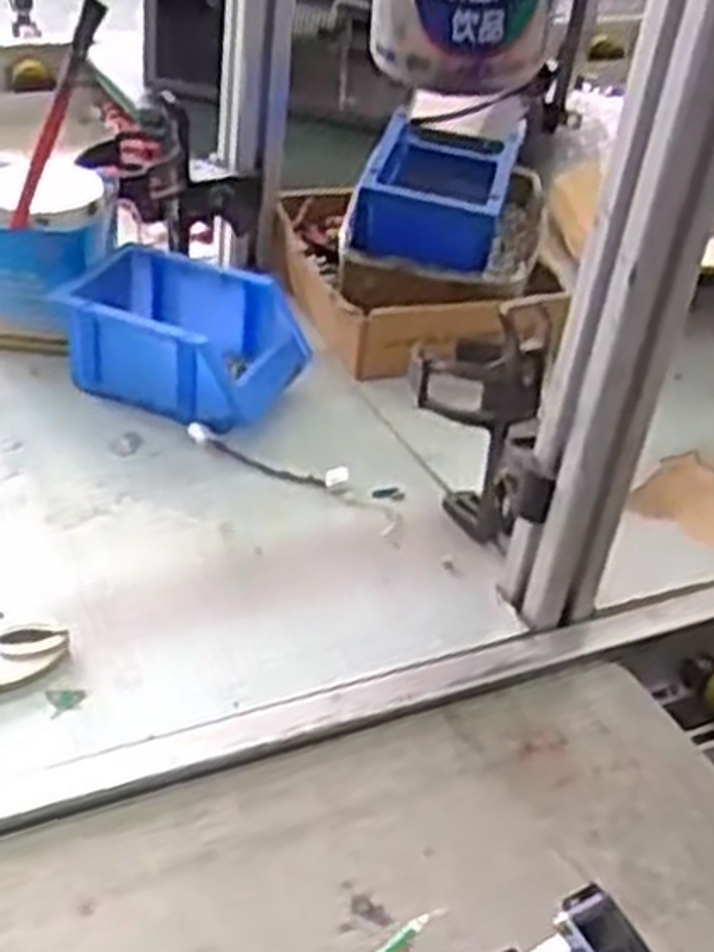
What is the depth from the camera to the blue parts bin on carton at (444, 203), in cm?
90.5
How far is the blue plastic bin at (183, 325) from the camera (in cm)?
82.0
